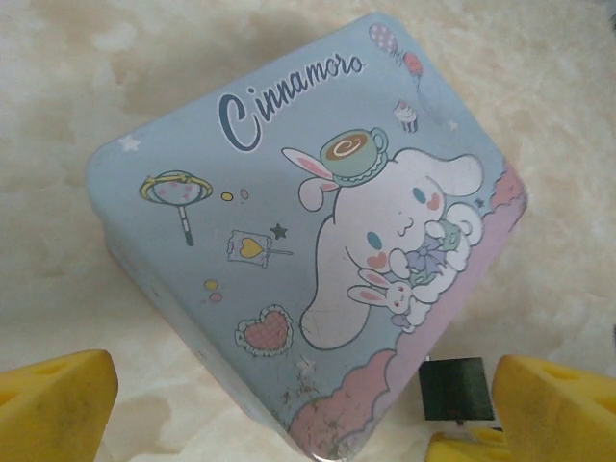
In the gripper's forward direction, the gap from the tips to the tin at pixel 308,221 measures 6 centimetres.
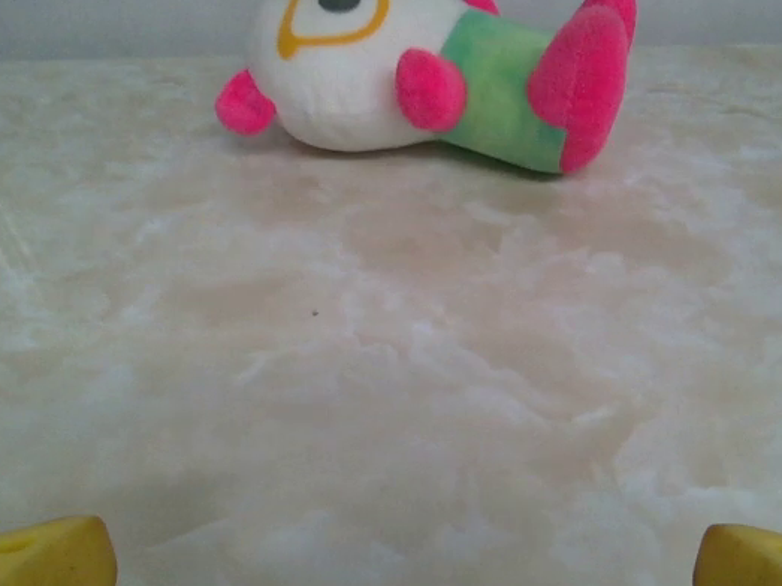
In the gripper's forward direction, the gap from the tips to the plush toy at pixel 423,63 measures 20 centimetres.
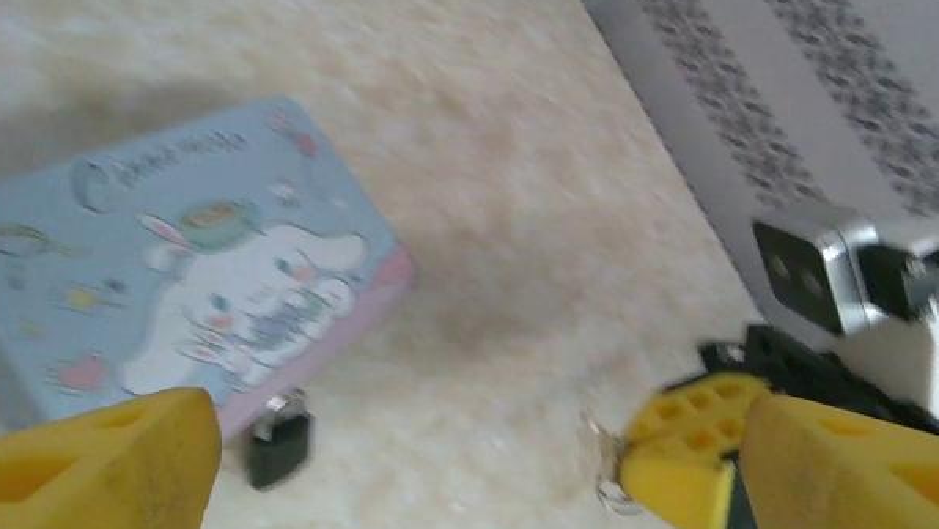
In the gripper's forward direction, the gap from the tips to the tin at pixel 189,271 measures 15 centimetres.
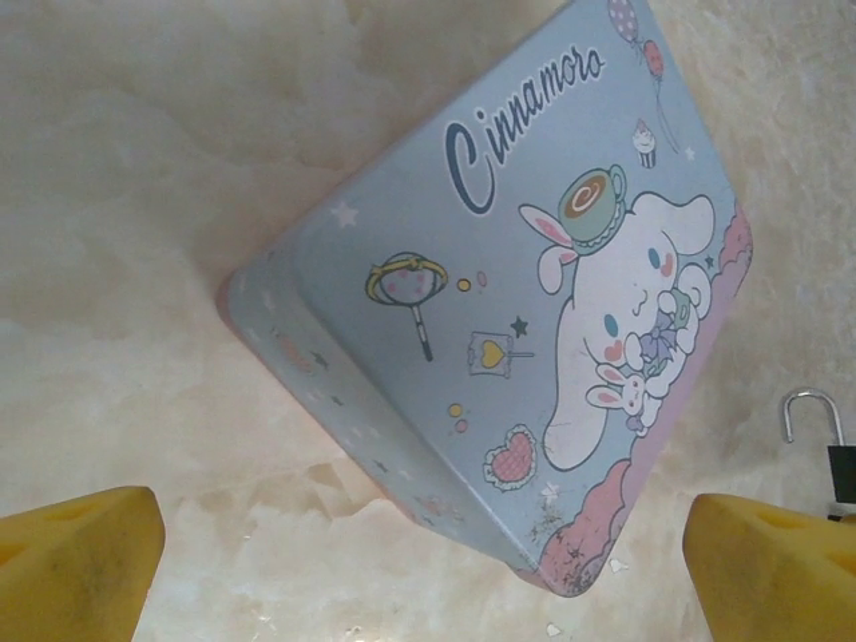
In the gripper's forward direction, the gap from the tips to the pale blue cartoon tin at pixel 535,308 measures 6 centimetres.
